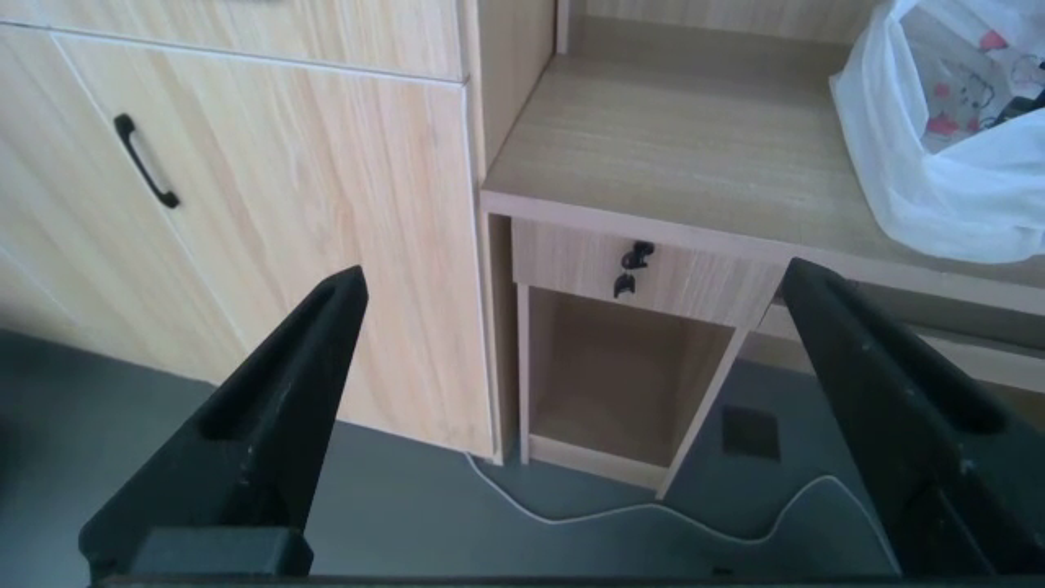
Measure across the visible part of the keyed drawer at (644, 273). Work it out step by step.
Real size ≈ 26.7 cm
Opposite edges: (512, 247), (769, 298)
Size in the image = √((769 - 512)² + (298 - 247)²) = 262 px
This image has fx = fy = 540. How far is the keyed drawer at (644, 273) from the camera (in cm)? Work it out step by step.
Distance from the camera = focal length × real size / size in the image = 540 × 26.7 / 262 = 55.0 cm
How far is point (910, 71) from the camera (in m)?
0.471
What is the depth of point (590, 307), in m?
1.079
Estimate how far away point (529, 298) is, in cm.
65.1
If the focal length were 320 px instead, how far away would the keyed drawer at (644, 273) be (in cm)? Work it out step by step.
Distance from the camera = focal length × real size / size in the image = 320 × 26.7 / 262 = 32.6 cm
